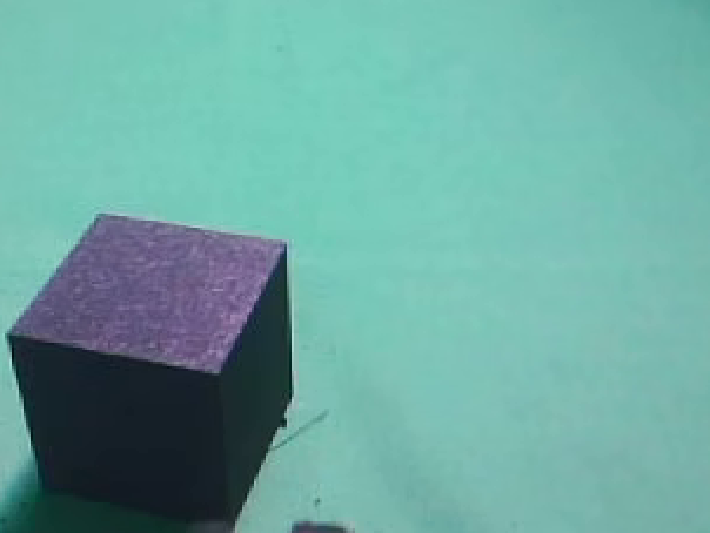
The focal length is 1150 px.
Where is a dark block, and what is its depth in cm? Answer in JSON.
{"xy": [153, 343], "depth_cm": 27.3}
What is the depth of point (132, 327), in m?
0.278
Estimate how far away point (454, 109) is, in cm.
46.9
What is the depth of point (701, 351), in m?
0.344
